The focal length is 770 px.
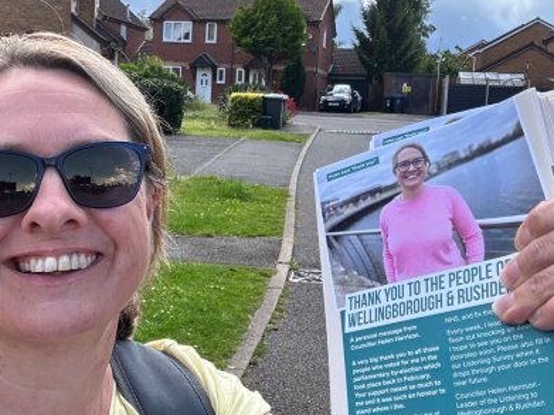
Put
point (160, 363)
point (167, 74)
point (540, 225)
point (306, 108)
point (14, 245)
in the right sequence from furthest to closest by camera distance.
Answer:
1. point (306, 108)
2. point (167, 74)
3. point (160, 363)
4. point (14, 245)
5. point (540, 225)

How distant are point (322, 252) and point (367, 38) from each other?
2312 inches

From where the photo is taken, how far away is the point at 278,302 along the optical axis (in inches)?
276

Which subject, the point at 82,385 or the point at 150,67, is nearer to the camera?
the point at 82,385

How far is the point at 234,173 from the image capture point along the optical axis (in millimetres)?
16500

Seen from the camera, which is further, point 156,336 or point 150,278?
point 156,336

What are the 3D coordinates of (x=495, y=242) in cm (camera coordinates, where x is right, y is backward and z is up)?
(31, -111, -5)

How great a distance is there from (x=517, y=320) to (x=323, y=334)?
511 cm

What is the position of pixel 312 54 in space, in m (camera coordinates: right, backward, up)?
(2.66, -57.50, 11.56)

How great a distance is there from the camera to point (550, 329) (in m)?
1.03

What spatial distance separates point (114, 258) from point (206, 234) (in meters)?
8.34

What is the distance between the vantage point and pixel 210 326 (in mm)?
5951

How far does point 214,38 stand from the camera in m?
57.7

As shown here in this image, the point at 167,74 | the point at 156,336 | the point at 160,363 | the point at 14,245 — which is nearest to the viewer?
the point at 14,245

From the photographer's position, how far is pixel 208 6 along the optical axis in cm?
5960

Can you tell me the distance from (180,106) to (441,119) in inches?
991

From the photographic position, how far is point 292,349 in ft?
19.0

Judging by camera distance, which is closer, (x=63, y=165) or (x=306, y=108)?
(x=63, y=165)

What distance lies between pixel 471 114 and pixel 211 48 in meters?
58.1

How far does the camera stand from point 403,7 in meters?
57.5

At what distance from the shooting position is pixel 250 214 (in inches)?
446

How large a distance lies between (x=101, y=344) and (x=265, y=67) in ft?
175

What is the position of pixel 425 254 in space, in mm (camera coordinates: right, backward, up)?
(215, -1141, -67)
